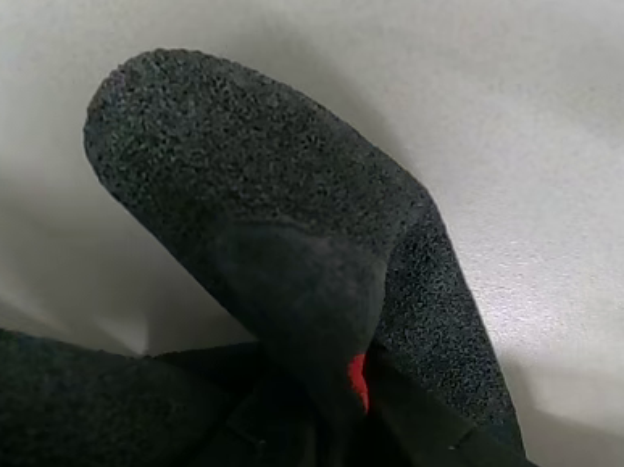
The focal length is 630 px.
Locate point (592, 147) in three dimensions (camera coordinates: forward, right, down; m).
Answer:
(0.105, 0.045, -0.014)

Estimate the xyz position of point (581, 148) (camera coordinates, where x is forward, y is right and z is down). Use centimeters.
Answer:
(10.5, 4.3, -1.4)

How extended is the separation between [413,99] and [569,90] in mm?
25

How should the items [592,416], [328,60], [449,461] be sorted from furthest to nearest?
1. [592,416]
2. [328,60]
3. [449,461]

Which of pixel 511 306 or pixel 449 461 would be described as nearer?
pixel 449 461

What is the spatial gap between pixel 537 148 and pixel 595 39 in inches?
0.69

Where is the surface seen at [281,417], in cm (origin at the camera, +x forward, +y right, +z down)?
(7.4, -0.4, 2.2)

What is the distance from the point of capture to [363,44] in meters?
0.091

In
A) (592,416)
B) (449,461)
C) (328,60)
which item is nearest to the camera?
(449,461)

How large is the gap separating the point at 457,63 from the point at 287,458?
0.202 feet

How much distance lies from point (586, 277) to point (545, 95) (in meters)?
0.038

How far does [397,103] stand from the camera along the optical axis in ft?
0.316

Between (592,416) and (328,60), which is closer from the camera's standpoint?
(328,60)

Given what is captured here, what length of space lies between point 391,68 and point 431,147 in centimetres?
1.5

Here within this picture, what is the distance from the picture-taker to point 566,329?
0.124 meters

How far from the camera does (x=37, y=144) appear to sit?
9.1 centimetres

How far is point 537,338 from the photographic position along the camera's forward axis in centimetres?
12.4

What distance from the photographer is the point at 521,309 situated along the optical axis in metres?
0.120

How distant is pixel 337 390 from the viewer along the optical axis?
0.283 feet

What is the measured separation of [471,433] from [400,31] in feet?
0.181

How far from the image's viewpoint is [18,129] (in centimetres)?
8.9

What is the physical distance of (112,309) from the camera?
106 mm
